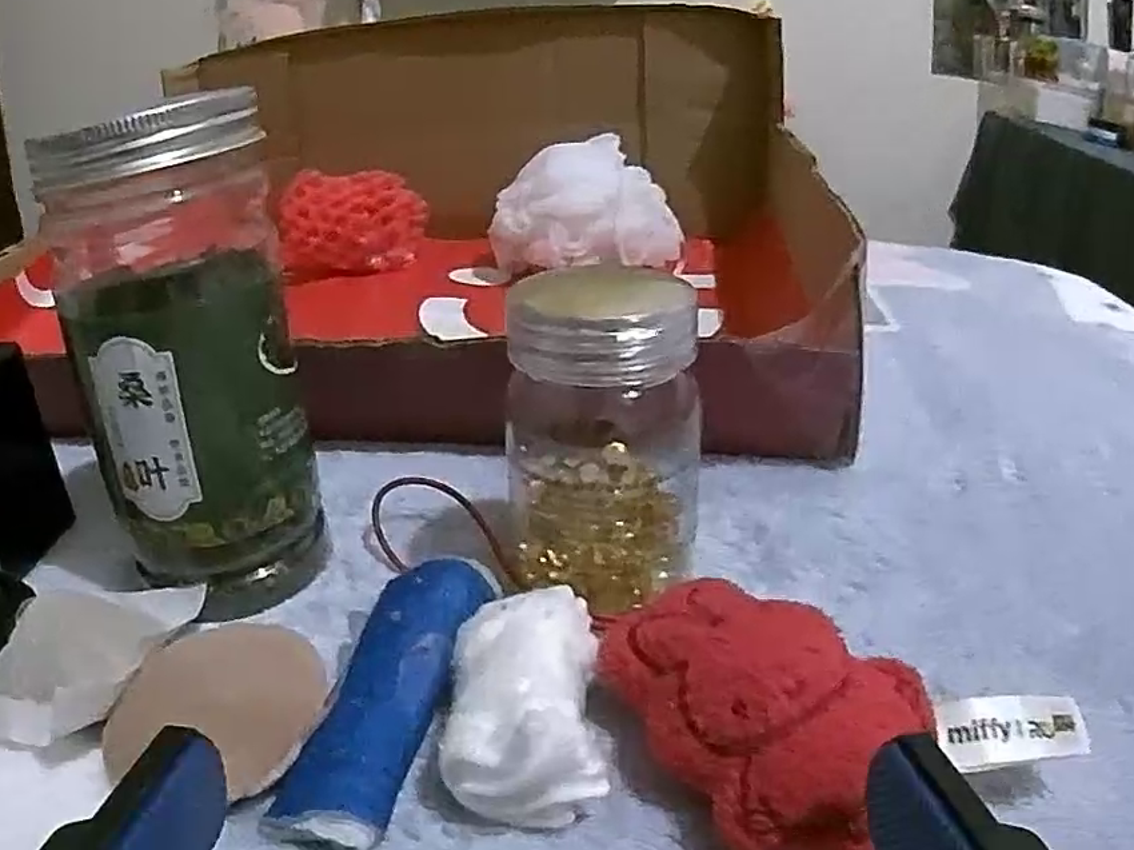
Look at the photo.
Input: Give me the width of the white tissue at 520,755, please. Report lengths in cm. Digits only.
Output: 2.5
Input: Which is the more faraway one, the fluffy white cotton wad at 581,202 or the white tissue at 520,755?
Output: fluffy white cotton wad
